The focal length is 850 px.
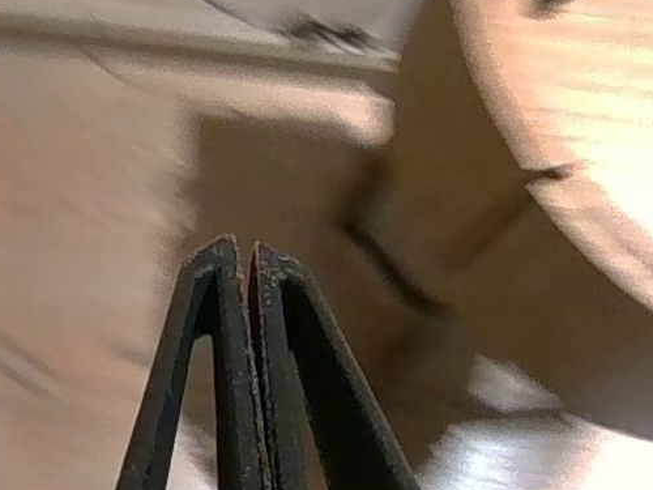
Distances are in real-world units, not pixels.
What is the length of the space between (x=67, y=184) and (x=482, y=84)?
0.783 m

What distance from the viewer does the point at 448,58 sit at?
17.51 inches

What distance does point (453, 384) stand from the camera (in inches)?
42.85

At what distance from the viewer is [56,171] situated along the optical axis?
1.090 meters

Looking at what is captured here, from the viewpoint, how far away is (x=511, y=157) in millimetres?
423

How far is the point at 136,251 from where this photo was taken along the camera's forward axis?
107.1cm

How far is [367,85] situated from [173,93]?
0.887 feet

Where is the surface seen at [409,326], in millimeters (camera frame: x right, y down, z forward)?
(97, 103, 1097)

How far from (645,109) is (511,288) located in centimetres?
11.1

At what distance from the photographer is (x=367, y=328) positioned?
1094 mm

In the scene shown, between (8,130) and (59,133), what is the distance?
68 mm

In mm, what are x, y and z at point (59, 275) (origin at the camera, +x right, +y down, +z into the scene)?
(-341, 37, 1038)

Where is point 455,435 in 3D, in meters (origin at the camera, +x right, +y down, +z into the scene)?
(0.148, 0.230, 1.048)

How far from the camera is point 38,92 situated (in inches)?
43.94

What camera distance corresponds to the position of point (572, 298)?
448mm

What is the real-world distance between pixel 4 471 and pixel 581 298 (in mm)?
739

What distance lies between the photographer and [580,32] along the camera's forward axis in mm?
433
